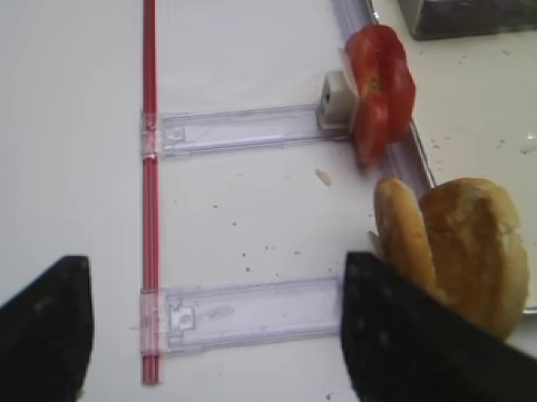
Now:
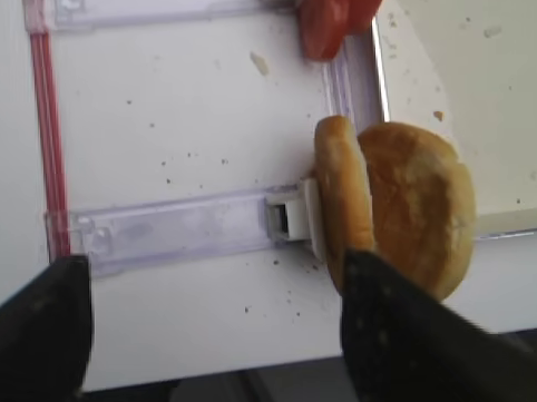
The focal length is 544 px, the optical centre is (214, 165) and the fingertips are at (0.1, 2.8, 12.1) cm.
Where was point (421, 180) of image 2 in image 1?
[469, 213]
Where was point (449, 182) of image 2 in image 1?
[490, 199]
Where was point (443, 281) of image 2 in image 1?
[506, 290]
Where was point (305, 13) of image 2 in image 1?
[357, 131]
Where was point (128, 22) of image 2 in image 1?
[218, 149]
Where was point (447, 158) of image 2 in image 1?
[485, 185]
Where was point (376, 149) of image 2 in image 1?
[430, 210]
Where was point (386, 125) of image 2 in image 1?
[434, 189]
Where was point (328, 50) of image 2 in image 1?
[375, 145]
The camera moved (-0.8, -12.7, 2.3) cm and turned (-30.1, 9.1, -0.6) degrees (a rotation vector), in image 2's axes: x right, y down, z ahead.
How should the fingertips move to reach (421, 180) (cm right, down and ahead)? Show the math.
Same point in image 1: (469, 213)
Lens distortion: small
With the camera's turn undone = (469, 213) rotated by (30.1, -9.1, 0.6) degrees = (388, -81)
Shift in y = -81 - 180 = -261 px
Pixels from centre = -81 - 165 = -246 px
Depth = (focal length · move down - pixels from centre · move ahead) / shift = (544 · (-12.7) - (-246) · 2.3) / (-261) = (-6908.8 - (-565.8)) / (-261) = -6343 / (-261) = 24.3 cm
Right of the camera = (x - centre x) · depth / focal length = (421 - 214) · 24.3 / 544 = 9.2 cm
Down from the camera = (y - centre y) · depth / focal length = (180 - 165) · 24.3 / 544 = 0.7 cm
From the fingertips = (right, down, depth) - fingertips = (9.2, 0.7, 24.3) - (0.1, 2.8, 12.1) = (9.1, -2.1, 12.2) cm
Between the fingers? no
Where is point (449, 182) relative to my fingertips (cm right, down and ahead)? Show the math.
Same point in image 1: (490, 199)
Lens distortion: small
With the camera's turn undone = (490, 199) rotated by (30.1, -9.1, 0.6) degrees = (412, -96)
Shift in y = -96 - 182 = -278 px
Pixels from centre = -96 - 165 = -261 px
Depth = (focal length · move down - pixels from centre · move ahead) / shift = (544 · (-12.7) - (-261) · 2.3) / (-278) = (-6908.8 - (-600.3)) / (-278) = -6308.5 / (-278) = 22.7 cm
Right of the camera = (x - centre x) · depth / focal length = (449 - 214) · 22.7 / 544 = 9.8 cm
Down from the camera = (y - centre y) · depth / focal length = (182 - 165) · 22.7 / 544 = 0.7 cm
From the fingertips = (right, down, depth) - fingertips = (9.8, 0.7, 22.7) - (0.1, 2.8, 12.1) = (9.7, -2.1, 10.6) cm
Between the fingers? no
